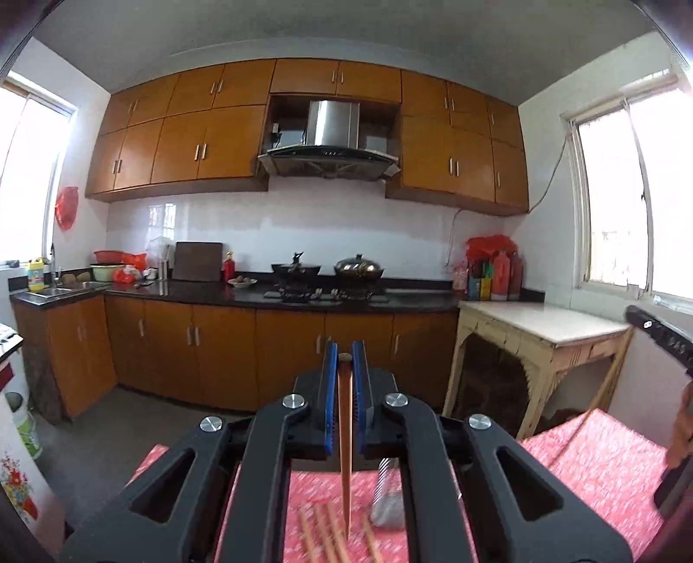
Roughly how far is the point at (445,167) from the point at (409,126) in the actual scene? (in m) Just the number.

0.353

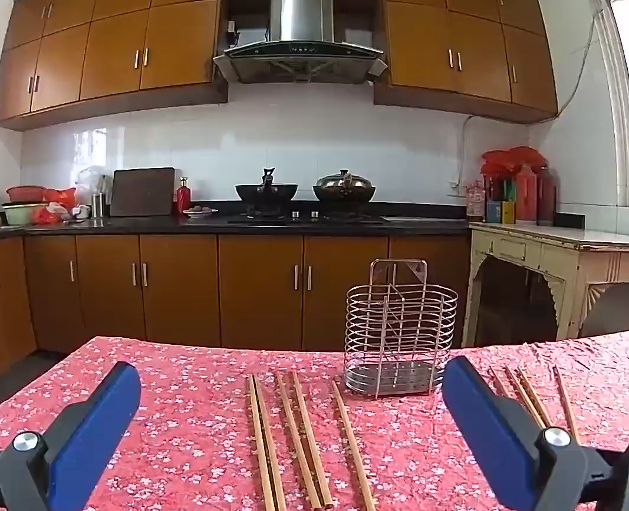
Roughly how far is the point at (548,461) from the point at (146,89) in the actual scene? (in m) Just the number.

1.965

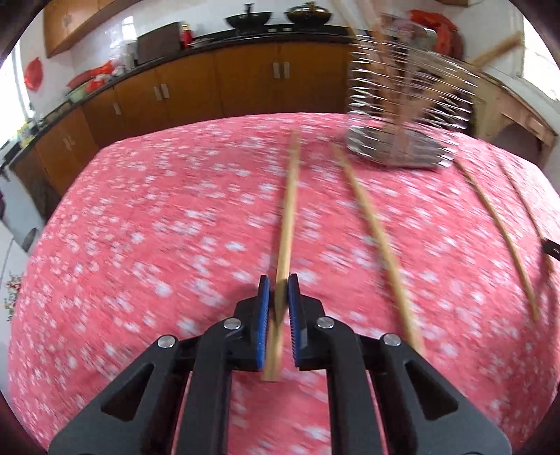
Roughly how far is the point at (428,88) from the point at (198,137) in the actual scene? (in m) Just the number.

0.274

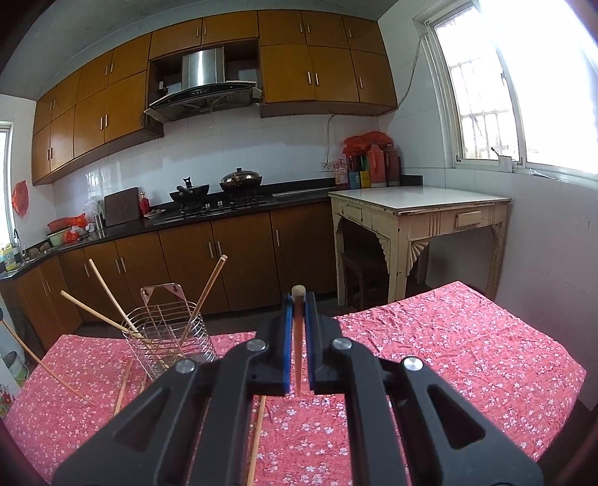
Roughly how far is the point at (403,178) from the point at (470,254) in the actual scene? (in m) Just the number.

0.848

